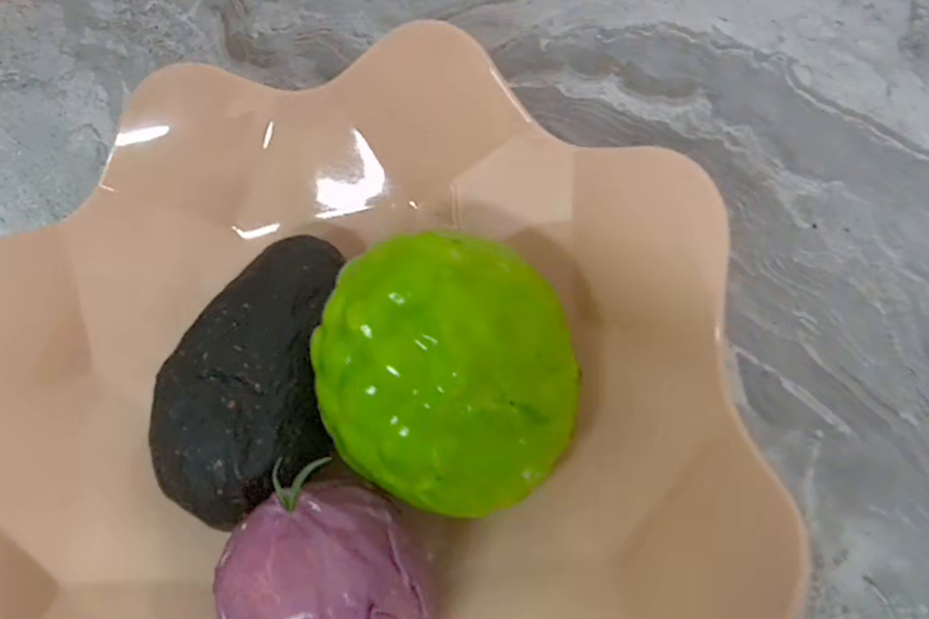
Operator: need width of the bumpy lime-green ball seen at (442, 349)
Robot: Close to 7.0 cm.
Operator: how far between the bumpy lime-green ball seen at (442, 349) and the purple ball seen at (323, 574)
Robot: 6.1 cm or so.
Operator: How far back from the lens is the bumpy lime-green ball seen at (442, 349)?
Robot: The camera is 21.9 cm from the bumpy lime-green ball seen at (442, 349).
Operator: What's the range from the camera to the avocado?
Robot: 25.0 cm, roughly.
